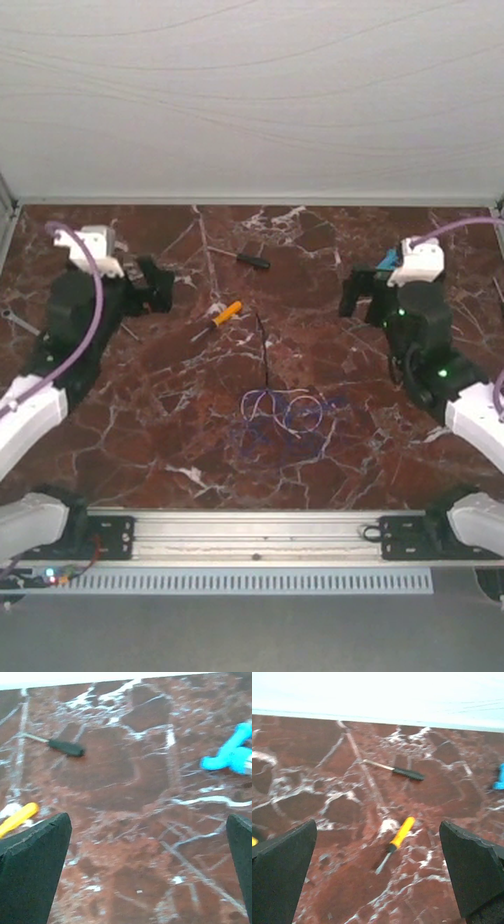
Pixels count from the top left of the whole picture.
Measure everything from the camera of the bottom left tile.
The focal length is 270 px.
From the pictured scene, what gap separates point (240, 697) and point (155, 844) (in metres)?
0.300

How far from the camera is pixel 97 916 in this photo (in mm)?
346

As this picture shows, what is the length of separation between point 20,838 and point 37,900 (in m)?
0.027

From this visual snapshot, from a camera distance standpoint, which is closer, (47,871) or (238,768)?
(47,871)

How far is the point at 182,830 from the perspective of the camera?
367 mm

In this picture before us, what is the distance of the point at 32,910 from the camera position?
4.37 inches

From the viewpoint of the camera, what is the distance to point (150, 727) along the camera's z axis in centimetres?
45.8

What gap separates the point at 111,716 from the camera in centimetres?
49.0

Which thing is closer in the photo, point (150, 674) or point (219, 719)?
point (219, 719)

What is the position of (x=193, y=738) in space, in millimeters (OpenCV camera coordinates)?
(112, -99, 428)

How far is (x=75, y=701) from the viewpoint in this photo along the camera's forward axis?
530mm

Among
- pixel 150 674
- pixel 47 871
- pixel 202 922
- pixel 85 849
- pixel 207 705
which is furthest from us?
pixel 150 674

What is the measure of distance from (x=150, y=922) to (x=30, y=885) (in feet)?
0.847

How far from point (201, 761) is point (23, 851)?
0.350 m

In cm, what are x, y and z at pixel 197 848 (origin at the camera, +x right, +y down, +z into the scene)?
(9.7, 6.7, 35.2)

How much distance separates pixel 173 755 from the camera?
423mm

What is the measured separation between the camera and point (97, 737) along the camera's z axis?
18.74 inches

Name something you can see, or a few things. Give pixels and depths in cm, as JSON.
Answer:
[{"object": "blue connector", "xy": [236, 758], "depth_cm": 36.1}, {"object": "orange-handled screwdriver", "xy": [15, 819], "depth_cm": 42.2}]
